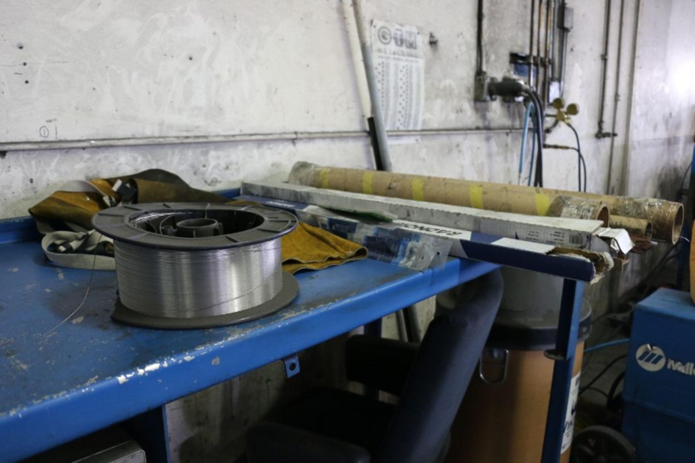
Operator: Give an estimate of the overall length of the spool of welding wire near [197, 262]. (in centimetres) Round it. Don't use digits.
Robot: twenty-seven centimetres
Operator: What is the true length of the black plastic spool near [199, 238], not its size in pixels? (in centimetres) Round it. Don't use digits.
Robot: thirty-three centimetres
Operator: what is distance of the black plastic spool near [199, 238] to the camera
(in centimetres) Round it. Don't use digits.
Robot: one hundred one centimetres
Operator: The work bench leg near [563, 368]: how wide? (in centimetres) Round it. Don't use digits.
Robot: four centimetres
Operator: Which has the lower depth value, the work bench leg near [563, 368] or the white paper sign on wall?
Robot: the work bench leg
